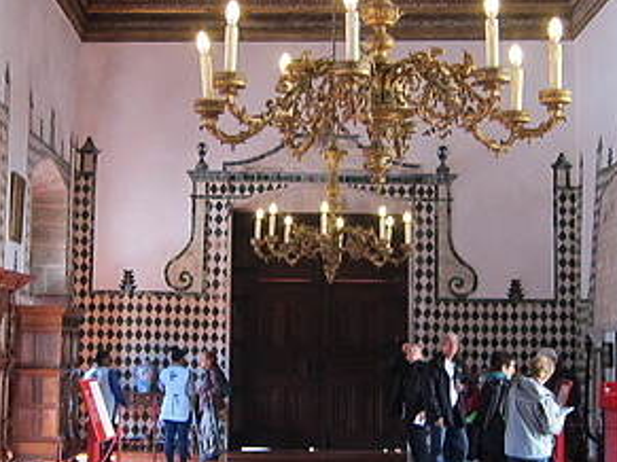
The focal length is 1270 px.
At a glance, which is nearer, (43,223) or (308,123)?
(308,123)

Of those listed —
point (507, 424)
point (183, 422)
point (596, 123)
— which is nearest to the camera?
point (507, 424)

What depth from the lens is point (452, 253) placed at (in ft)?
57.6

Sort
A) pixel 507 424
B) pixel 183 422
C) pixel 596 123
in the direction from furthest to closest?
1. pixel 596 123
2. pixel 183 422
3. pixel 507 424

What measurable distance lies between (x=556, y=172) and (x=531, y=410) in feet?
28.6

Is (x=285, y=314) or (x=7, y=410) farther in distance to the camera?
(x=285, y=314)

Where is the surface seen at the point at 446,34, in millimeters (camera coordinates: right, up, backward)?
(1915, 2726, -17747)

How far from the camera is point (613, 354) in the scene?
1515 centimetres

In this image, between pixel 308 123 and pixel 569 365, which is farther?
pixel 569 365

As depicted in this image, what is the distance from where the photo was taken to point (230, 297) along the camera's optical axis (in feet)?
57.2

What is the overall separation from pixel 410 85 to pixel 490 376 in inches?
124

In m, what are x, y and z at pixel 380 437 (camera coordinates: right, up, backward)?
(0.99, -2.86, -17.58)

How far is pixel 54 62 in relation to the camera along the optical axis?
51.9 feet

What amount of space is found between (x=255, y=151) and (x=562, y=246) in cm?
443

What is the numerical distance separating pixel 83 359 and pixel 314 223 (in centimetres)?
364

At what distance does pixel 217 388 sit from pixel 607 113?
5.89 m

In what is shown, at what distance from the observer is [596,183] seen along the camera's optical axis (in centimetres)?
1645

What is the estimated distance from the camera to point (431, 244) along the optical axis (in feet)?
57.6

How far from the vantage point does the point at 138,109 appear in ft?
58.1

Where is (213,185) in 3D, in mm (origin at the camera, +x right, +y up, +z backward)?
(-1319, 629, -17590)

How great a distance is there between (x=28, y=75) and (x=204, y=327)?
15.1ft

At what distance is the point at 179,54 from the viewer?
17.8 m

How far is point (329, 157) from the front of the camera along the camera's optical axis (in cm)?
1082
